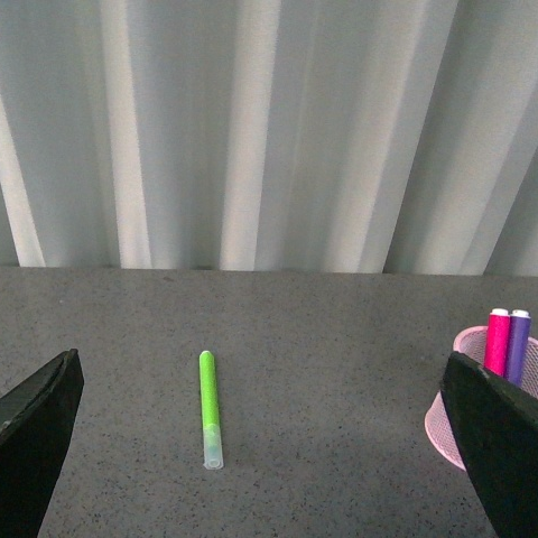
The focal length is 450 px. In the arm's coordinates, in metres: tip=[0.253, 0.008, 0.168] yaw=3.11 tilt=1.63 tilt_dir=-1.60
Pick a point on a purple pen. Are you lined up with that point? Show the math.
Purple pen: pixel (519, 344)
Where the gripper would land if lowered vertically: below the picture
Error right in the picture ~ 0.242 m
Error up in the picture ~ 0.216 m
Picture right, in the arm's axes = (cos(yaw), sin(yaw)) = (cos(3.11), sin(3.11)) = (-1.000, 0.032)
Picture up, in the arm's axes = (-sin(yaw), cos(yaw)) = (-0.032, -1.000)
Move = error right * picture right + error up * picture up = 0.242 * (-1.000, 0.032) + 0.216 * (-0.032, -1.000) = (-0.249, -0.208) m
Goal = tip + move = (0.253, 0.008) + (-0.249, -0.208) = (0.004, -0.200) m
Distance to move = sqrt((-0.249)**2 + (-0.208)**2) = 0.324 m
Lined up (within 0.02 m)? 0.324 >= 0.02, so no
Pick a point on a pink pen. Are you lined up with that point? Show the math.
Pink pen: pixel (497, 340)
Where the gripper would land if lowered vertically: below the picture
Error right in the picture ~ 0.229 m
Error up in the picture ~ 0.224 m
Picture right, in the arm's axes = (cos(yaw), sin(yaw)) = (cos(3.11), sin(3.11)) = (-1.000, 0.032)
Picture up, in the arm's axes = (-sin(yaw), cos(yaw)) = (-0.032, -1.000)
Move = error right * picture right + error up * picture up = 0.229 * (-1.000, 0.032) + 0.224 * (-0.032, -1.000) = (-0.236, -0.217) m
Goal = tip + move = (0.253, 0.008) + (-0.236, -0.217) = (0.017, -0.209) m
Distance to move = sqrt((-0.236)**2 + (-0.217)**2) = 0.321 m
Lined up (within 0.02 m)? 0.321 >= 0.02, so no
